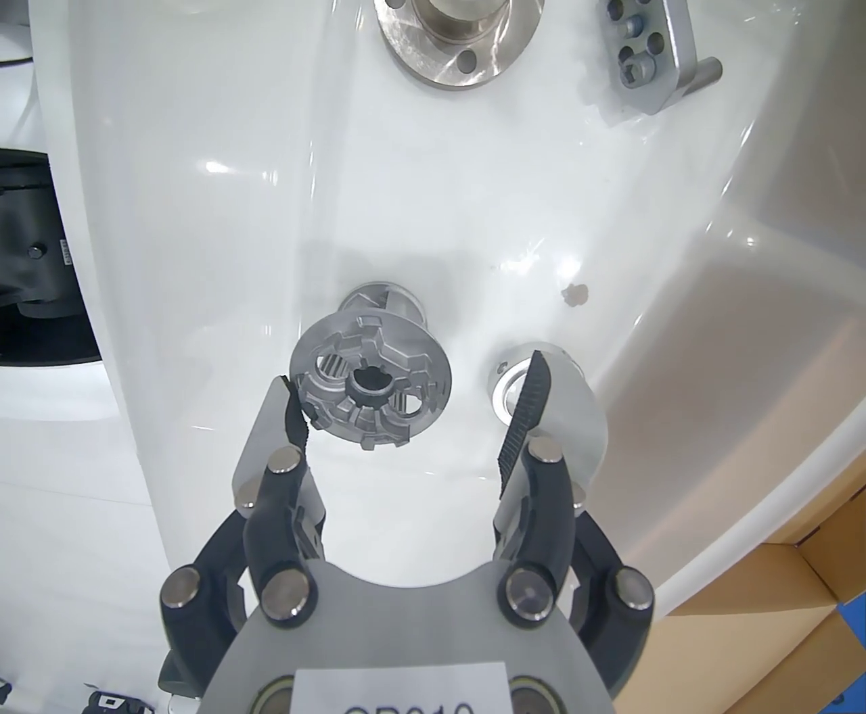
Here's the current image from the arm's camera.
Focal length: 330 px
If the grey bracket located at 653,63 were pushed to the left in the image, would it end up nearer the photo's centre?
Yes.
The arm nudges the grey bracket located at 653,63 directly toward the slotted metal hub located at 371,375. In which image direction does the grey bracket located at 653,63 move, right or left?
Left.
